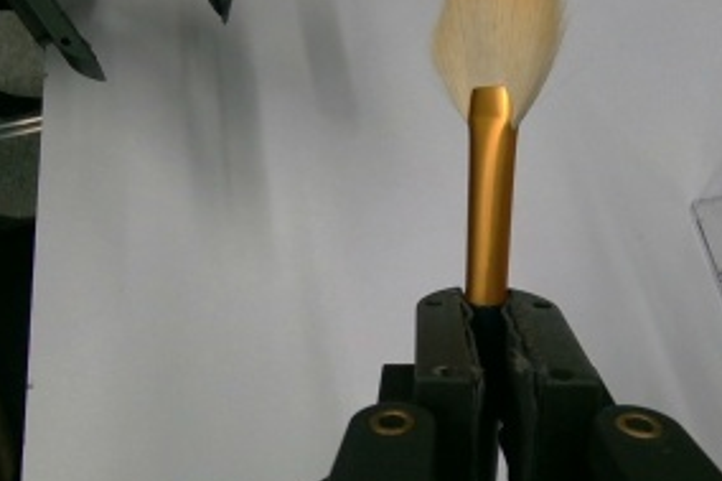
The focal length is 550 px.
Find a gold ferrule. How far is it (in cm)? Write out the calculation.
Position in the image: (491, 133)
Opposite edges: (489, 304), (492, 88)
Apparent size = sqrt((492 - 489)^2 + (304 - 88)^2) = 216 px
Real size: about 3.6 cm
Distance = focal length * real size / apparent size = 550 * 3.6 / 216 = 9.2 cm
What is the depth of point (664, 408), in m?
0.233
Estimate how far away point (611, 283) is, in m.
0.258
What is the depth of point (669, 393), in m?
0.235
